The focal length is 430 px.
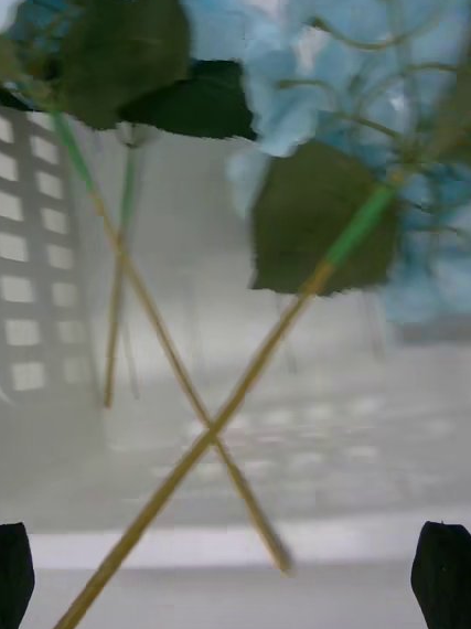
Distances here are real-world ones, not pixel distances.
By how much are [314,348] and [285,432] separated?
0.174ft

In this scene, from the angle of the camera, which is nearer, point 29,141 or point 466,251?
point 466,251

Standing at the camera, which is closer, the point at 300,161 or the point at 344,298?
the point at 300,161

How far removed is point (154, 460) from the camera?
0.839 feet

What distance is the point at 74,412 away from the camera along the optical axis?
10.46 inches

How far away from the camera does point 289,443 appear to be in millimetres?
253

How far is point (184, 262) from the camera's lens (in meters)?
0.287

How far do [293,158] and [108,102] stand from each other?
10.1cm

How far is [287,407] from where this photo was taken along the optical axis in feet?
0.854

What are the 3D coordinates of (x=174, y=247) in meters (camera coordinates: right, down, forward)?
(-0.040, -0.045, 0.289)

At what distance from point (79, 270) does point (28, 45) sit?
13.4cm

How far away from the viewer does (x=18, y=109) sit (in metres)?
0.268

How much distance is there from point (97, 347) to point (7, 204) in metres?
0.106

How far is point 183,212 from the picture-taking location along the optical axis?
0.946ft

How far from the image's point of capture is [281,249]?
0.198m

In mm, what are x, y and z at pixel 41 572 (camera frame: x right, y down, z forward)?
(-147, 195, 317)

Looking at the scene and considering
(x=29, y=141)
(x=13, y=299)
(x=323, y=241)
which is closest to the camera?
(x=323, y=241)

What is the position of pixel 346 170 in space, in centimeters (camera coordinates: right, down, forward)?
(5.1, -6.6, 19.9)

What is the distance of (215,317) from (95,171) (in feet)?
0.451

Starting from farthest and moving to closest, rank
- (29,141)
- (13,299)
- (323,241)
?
1. (29,141)
2. (13,299)
3. (323,241)

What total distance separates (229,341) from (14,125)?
0.622 ft

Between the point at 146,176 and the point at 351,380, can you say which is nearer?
the point at 351,380

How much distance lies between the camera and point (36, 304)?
25.7 centimetres
